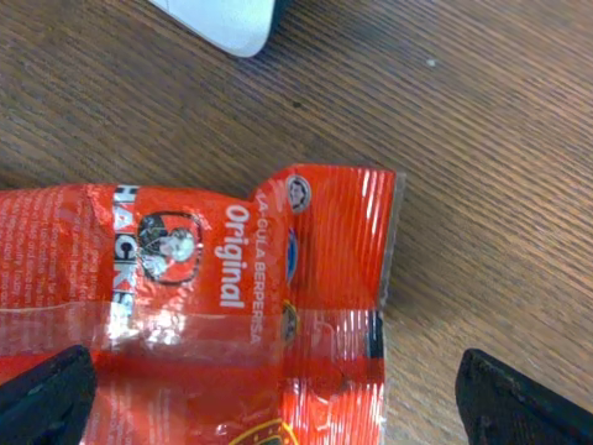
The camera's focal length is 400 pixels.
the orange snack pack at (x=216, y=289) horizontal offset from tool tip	Left by 1.4 centimeters.
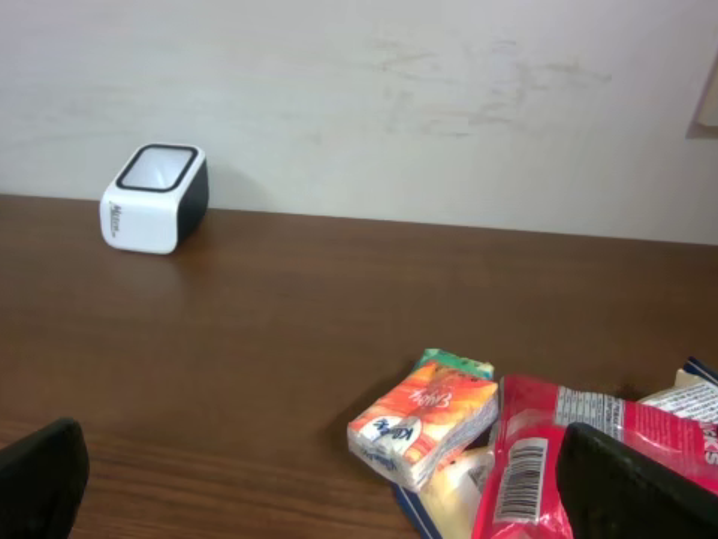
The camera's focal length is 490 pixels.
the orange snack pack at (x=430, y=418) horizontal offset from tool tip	Right by 5.8 centimeters.
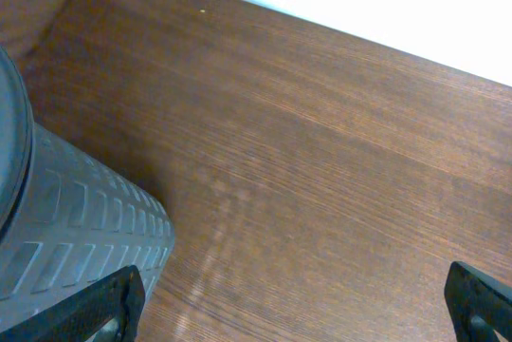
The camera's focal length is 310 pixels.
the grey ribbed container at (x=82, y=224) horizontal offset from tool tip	Left by 12.9 centimeters.
